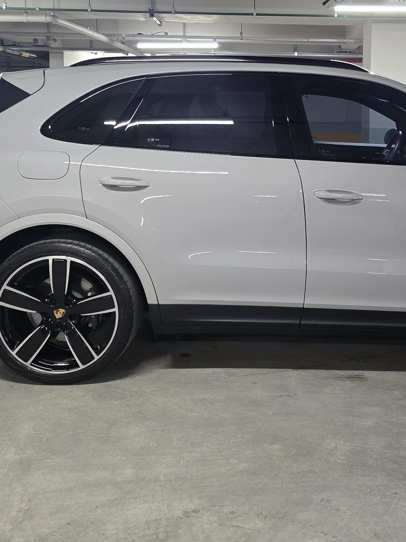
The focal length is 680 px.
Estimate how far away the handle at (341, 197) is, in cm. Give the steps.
Edges: (314, 195), (363, 197)
Actual size ~ 24.2 cm
Size in pixels = sqrt((363 - 314)**2 + (197 - 195)**2) = 49 px
Distance = focal length * actual size / size in pixels = 680 * 24.2 / 49 = 335.8 cm
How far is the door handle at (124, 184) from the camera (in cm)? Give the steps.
Edges: (99, 182), (149, 184)
Actual size ~ 24.5 cm
Size in pixels = sqrt((149 - 99)**2 + (184 - 182)**2) = 50 px
Distance = focal length * actual size / size in pixels = 680 * 24.5 / 50 = 333.2 cm
